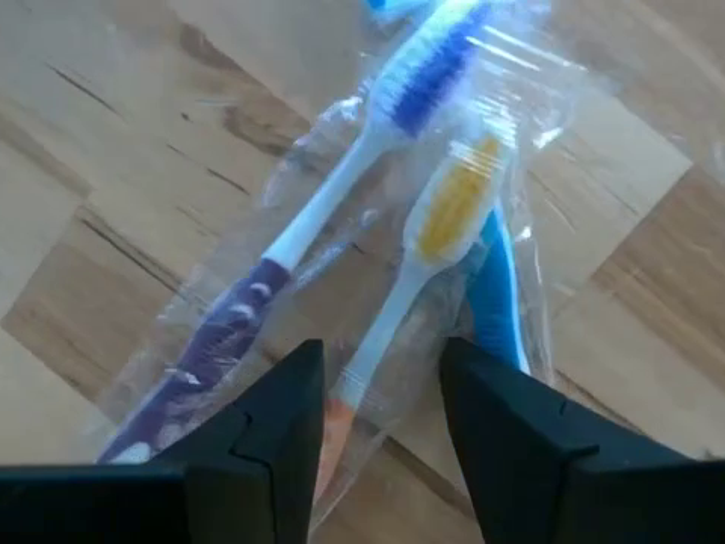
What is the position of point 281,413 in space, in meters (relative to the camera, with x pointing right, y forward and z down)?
(-0.012, 0.070, 0.020)

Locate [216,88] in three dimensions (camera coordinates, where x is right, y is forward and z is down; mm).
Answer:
(-31, 103, -39)

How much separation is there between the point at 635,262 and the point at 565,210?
0.056ft

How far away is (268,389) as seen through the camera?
7.9 centimetres

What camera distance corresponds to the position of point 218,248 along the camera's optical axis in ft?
0.351

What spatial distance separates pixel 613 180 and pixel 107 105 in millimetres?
108

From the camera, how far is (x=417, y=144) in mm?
99

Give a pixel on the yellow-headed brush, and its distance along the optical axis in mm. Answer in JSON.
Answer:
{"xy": [446, 204], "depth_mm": 92}

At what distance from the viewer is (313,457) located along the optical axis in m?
0.088

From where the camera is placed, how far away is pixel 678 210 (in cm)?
9.8

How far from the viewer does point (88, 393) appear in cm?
11.4

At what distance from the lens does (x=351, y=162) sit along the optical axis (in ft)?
0.334

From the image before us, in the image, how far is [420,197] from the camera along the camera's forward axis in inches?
3.82

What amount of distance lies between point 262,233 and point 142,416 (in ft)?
0.172

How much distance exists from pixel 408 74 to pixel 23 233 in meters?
0.095
